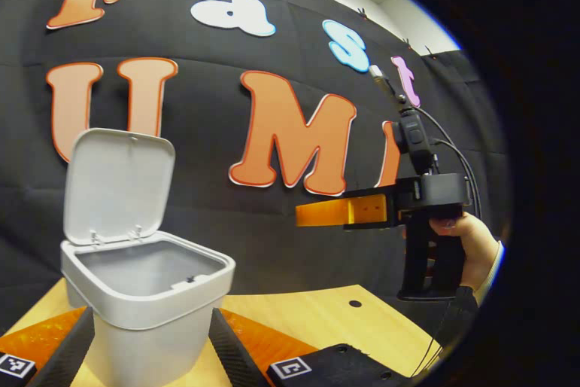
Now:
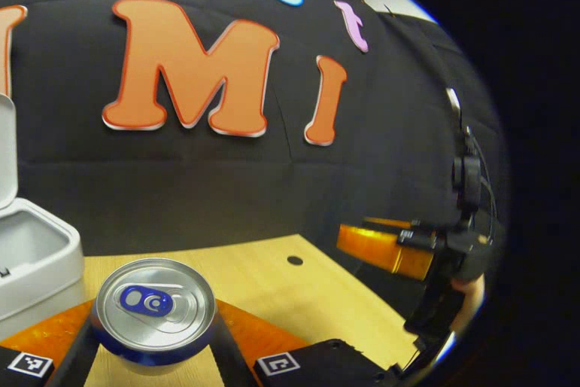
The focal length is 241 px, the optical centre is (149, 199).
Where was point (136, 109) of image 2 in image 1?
[254, 170]
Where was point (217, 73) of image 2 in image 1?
[313, 142]
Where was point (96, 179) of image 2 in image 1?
[214, 223]
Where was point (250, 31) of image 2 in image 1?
[336, 104]
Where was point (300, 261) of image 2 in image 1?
[359, 304]
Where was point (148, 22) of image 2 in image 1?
[266, 95]
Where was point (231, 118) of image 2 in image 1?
[320, 181]
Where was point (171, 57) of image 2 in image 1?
[282, 127]
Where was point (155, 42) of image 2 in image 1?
[271, 113]
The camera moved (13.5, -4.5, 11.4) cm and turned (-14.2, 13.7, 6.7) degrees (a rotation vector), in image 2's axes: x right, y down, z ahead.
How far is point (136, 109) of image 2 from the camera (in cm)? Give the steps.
In image 1: (254, 170)
Lens distortion: too large to triangulate
Depth by eye ~ 44.9 cm
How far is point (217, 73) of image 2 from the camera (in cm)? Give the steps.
In image 1: (313, 142)
Lens distortion: too large to triangulate
Depth by eye ~ 42.3 cm
